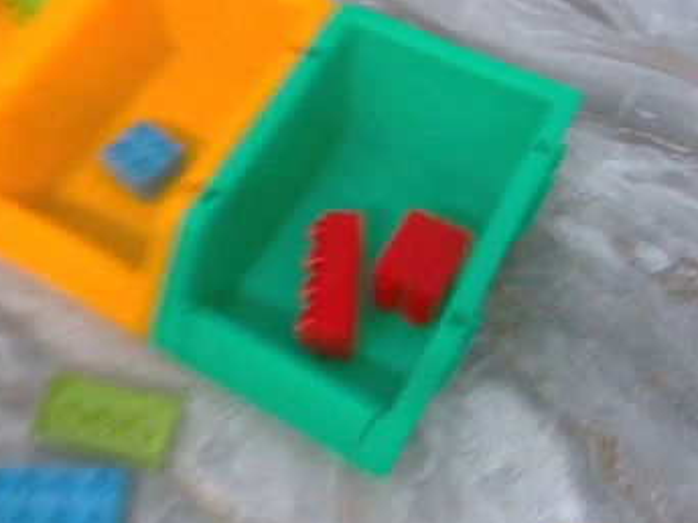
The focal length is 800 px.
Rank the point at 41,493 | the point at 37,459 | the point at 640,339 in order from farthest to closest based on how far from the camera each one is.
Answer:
the point at 640,339, the point at 37,459, the point at 41,493

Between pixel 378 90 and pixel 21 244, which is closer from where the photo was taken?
pixel 21 244

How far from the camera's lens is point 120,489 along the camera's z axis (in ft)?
1.09

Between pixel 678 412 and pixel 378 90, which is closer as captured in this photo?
pixel 678 412

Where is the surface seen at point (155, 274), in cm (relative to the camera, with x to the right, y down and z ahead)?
(-8.4, 0.6, 33.8)

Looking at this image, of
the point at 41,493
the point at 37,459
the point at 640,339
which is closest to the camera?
the point at 41,493

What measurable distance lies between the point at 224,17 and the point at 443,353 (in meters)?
0.23

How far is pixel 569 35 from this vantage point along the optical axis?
1.569ft

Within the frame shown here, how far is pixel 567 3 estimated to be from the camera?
491 millimetres

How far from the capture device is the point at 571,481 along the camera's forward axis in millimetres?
356

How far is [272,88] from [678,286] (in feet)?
0.71

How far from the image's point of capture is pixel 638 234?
415 mm

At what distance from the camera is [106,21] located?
15.75 inches

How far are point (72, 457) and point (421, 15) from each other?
1.056ft

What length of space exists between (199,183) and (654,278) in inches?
8.87

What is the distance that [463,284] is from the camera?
0.31 meters

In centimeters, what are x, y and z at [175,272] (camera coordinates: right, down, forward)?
(-7.4, 0.5, 33.2)

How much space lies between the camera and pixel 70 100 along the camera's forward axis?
15.77 inches

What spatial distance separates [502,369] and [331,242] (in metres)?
0.10

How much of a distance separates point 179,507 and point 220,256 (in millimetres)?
114

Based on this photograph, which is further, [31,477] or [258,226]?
[258,226]

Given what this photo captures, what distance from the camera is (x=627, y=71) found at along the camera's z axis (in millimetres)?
465

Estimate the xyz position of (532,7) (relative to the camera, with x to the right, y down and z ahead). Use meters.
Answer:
(0.108, -0.151, 0.489)
